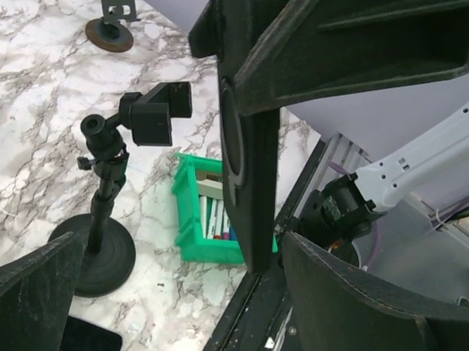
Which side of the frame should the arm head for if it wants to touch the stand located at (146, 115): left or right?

left

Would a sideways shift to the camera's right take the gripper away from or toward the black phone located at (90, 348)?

away from

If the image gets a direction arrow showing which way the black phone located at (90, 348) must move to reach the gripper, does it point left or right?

right

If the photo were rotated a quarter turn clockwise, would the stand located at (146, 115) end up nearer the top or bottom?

top

